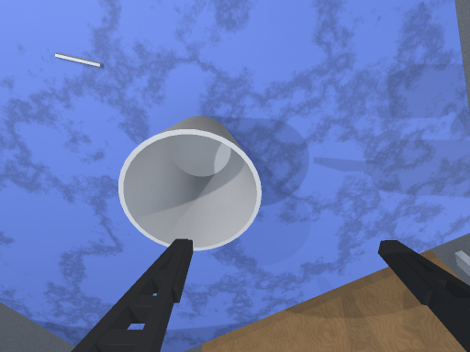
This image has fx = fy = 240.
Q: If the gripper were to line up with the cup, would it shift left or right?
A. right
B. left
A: B
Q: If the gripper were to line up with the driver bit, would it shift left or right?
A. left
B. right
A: A
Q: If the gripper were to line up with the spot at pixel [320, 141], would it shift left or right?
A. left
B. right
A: B
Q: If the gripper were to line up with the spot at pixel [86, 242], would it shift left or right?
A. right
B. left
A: B
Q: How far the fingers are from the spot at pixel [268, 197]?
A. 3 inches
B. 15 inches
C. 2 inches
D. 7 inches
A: D
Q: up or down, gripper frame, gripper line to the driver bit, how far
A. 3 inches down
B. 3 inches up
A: B
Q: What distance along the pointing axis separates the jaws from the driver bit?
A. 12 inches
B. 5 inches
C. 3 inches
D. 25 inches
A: B
